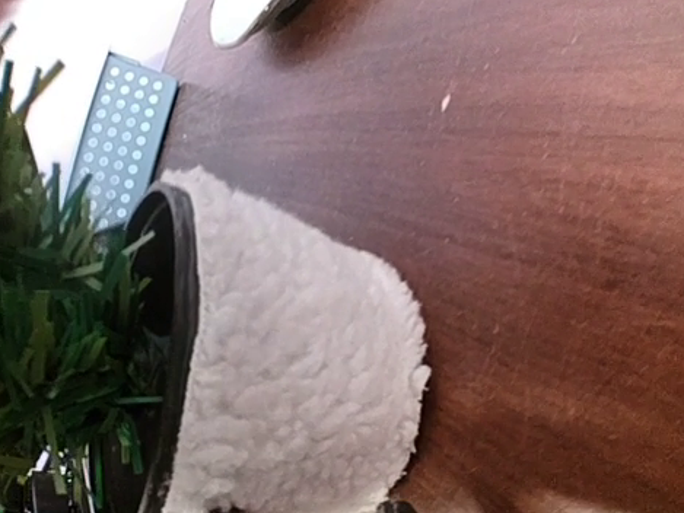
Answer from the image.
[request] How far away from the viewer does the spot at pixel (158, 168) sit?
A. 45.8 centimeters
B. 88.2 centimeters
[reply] A
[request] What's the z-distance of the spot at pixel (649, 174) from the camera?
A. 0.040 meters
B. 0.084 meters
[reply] B
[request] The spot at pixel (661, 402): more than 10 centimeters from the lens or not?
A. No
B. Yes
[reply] A
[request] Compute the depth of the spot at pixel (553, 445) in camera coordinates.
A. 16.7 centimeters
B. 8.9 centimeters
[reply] B
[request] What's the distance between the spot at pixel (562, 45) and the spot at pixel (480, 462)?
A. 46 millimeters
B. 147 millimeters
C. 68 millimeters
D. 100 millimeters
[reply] D
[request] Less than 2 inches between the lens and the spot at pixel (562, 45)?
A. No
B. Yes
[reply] A
